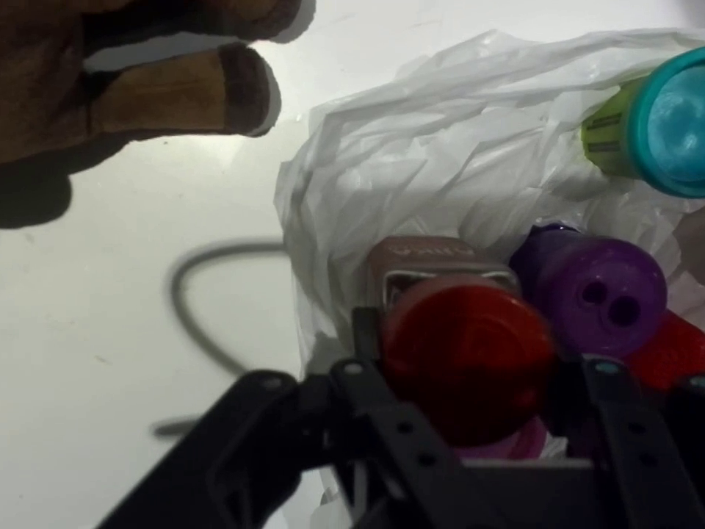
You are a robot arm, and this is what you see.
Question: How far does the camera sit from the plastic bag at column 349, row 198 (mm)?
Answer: 195 mm

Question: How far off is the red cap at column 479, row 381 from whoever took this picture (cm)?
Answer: 13.7 cm

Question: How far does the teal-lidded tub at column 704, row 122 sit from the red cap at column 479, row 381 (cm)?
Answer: 13.2 cm

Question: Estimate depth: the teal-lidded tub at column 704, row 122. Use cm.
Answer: 18.9 cm

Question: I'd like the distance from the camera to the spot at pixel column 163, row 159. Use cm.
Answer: 23.1 cm

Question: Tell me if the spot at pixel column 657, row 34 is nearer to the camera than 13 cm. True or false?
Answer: False

